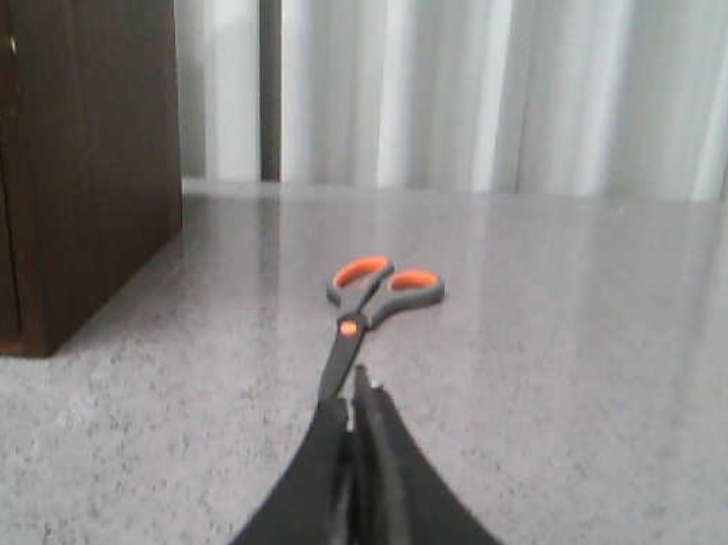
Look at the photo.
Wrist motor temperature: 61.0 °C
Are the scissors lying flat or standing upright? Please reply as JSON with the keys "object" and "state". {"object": "scissors", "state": "lying flat"}
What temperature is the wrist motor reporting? The wrist motor is reporting 61.0 °C.
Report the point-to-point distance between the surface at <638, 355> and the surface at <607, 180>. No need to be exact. 0.42 metres
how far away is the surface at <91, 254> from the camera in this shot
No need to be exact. 0.42 metres
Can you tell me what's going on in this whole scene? A pair of scissors with grey and orange handles lies on a speckled grey surface, just beyond the dark gripper at the bottom of the view. A dark brown upright object stands at the left edge. Behind the surface is a pale backdrop with vertical folds or ridges.
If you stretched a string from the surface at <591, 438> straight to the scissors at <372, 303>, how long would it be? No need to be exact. 0.17 metres
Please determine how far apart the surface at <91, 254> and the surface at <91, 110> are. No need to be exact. 0.08 metres
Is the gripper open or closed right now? The gripper looks closed, with its dark fingers meeting at the tip.
